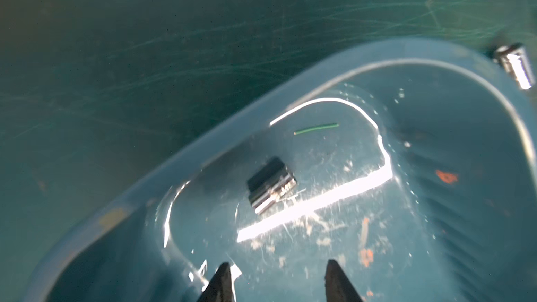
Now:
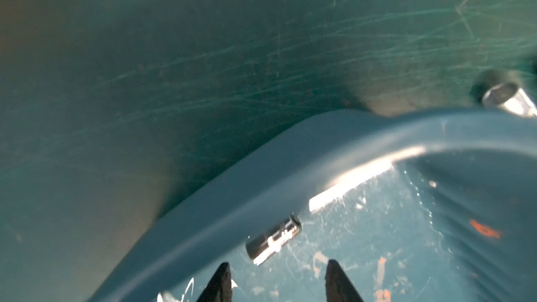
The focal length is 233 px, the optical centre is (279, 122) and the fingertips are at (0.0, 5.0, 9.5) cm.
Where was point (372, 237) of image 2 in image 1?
[357, 198]
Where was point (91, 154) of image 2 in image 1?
[117, 110]
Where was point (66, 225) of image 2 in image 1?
[87, 175]
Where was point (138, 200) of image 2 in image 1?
[155, 154]
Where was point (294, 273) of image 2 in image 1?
[289, 230]
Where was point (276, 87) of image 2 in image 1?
[279, 59]
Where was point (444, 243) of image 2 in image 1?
[418, 206]
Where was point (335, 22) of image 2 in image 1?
[329, 7]
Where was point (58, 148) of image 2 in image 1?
[88, 103]
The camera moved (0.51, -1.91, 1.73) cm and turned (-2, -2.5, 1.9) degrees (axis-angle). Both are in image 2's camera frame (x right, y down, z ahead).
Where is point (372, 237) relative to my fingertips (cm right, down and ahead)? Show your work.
In image 1: (357, 198)
Lens distortion: small
Without the rotation = (357, 198) rotated by (2, 2.5, -1.9) degrees = (370, 187)
Shift in y = 187 - 237 = -50 px
Pixels from centre = 187 - 122 = 65 px
Depth = (focal length × move down - pixels from centre × move ahead) / shift = (233 × (-1.91) - 65 × 1.73) / (-50) = (-445.03 - 112.45) / (-50) = -557.48 / (-50) = 11.1 cm
Right of the camera ≈ 4.4 cm
Down from the camera ≈ 5.1 cm
Offset = (right, down, depth) - fingertips = (4.4, 5.1, 11.1) - (0.0, 5.0, 9.5) = (4.4, 0.1, 1.6) cm
Is that point where the fingertips would close? maybe
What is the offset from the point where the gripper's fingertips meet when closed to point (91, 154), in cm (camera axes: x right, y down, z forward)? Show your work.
In image 1: (117, 110)
Lens distortion: small
Without the rotation = (117, 110) rotated by (2, 2.5, -1.9) degrees = (131, 107)
Shift in y = 107 - 154 = -47 px
Pixels from centre = 107 - 122 = -15 px
Depth = (focal length × move down - pixels from centre × move ahead) / shift = (233 × (-1.91) - (-15) × 1.73) / (-47) = (-445.03 - (-25.95)) / (-47) = -419.08 / (-47) = 8.9 cm
Right of the camera = (x - centre x) × depth / focal length = (91 - 279) × 8.9 / 233 = -7.2 cm
Down from the camera = (y - centre y) × depth / focal length = (154 - 122) × 8.9 / 233 = 1.2 cm
Offset = (right, down, depth) - fingertips = (-7.2, 1.2, 8.9) - (0.0, 5.0, 9.5) = (-7.2, -3.8, -0.6) cm
Is that point where the fingertips would close? no
